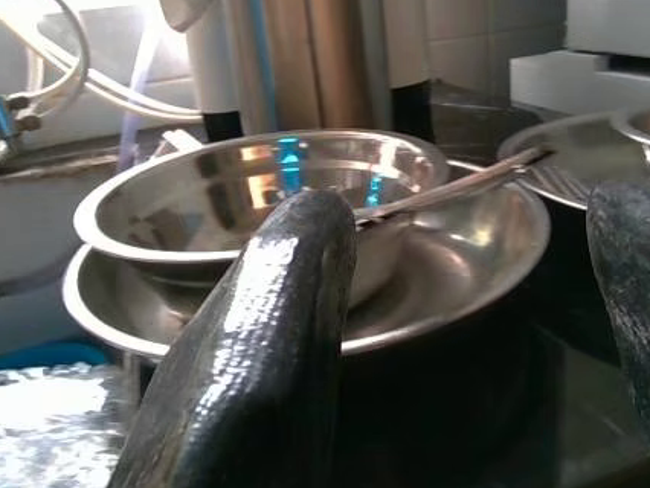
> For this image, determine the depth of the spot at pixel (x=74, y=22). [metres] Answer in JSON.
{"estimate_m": 0.437}
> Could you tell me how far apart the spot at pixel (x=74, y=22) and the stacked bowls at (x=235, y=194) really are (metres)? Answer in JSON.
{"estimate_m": 0.239}
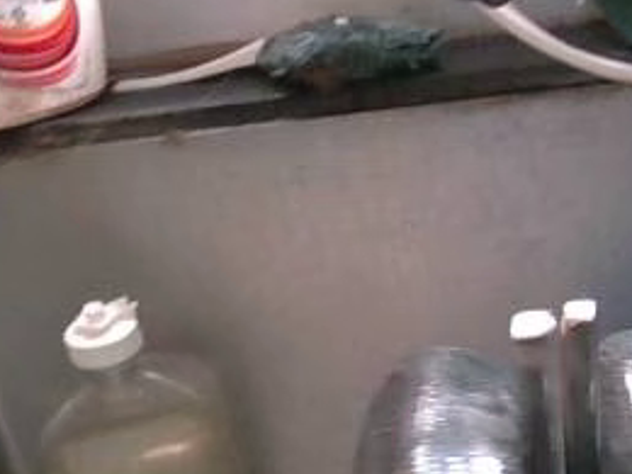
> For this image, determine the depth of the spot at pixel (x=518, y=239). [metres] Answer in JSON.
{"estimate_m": 0.431}
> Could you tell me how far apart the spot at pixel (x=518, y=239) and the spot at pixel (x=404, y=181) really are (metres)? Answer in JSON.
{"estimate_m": 0.059}
